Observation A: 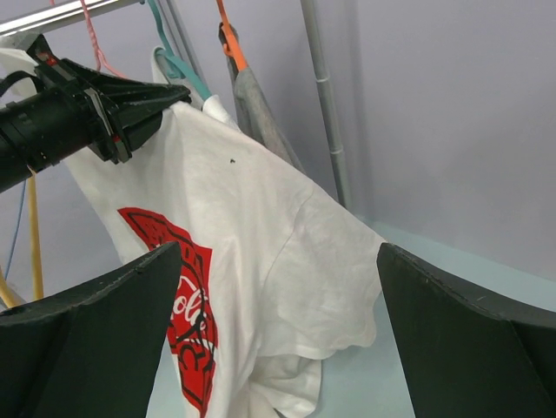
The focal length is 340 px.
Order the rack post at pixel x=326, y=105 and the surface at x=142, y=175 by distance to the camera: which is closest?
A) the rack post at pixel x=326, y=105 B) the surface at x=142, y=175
B
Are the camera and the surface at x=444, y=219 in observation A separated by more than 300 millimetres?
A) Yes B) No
A
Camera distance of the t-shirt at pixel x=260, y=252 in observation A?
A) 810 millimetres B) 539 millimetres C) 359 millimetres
C
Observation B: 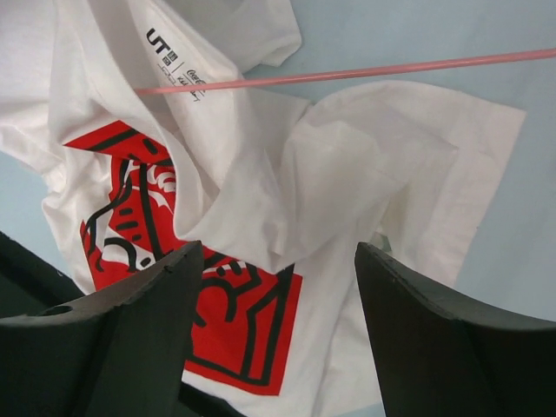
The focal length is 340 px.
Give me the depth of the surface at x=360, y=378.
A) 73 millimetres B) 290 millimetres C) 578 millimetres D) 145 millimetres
B
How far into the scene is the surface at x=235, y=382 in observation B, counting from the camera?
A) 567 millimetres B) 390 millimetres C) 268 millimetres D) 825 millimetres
C
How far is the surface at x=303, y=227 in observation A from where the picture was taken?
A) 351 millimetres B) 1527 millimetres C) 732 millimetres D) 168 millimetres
A
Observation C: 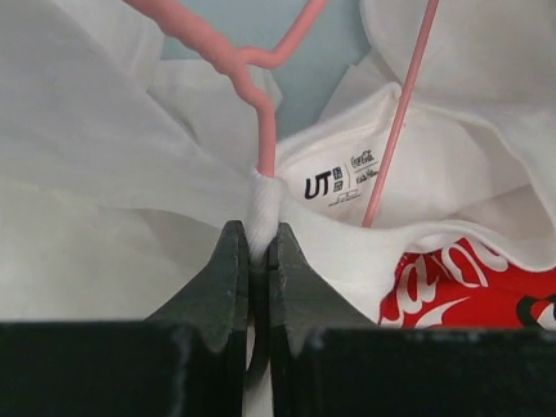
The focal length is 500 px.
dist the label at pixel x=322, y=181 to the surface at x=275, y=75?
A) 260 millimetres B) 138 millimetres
B
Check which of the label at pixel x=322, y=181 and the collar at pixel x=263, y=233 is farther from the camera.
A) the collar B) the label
B
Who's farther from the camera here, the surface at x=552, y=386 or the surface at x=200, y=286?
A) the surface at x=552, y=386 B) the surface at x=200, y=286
B
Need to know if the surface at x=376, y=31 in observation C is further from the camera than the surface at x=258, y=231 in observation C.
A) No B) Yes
B
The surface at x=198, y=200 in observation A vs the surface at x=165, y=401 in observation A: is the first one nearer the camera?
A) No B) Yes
B
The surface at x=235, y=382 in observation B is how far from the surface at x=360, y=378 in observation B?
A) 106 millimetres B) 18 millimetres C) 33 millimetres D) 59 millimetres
A
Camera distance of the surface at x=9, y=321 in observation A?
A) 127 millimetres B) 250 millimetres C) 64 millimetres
C
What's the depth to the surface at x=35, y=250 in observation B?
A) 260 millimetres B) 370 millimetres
B
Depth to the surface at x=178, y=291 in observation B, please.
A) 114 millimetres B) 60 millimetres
A
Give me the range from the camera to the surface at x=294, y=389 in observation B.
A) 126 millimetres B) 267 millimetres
B
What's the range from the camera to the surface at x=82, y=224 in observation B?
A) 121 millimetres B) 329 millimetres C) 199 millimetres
B
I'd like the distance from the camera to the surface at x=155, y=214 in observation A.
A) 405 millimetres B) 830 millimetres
A
